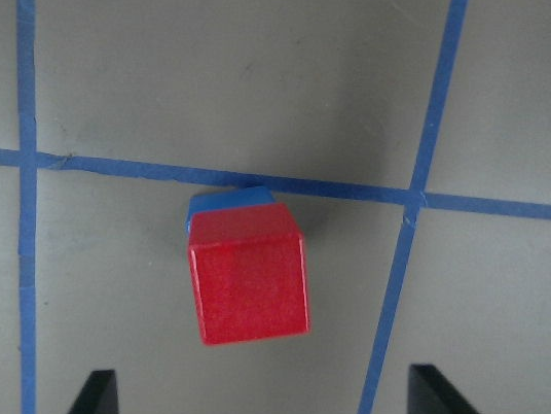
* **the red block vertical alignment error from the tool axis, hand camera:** Up 34 mm.
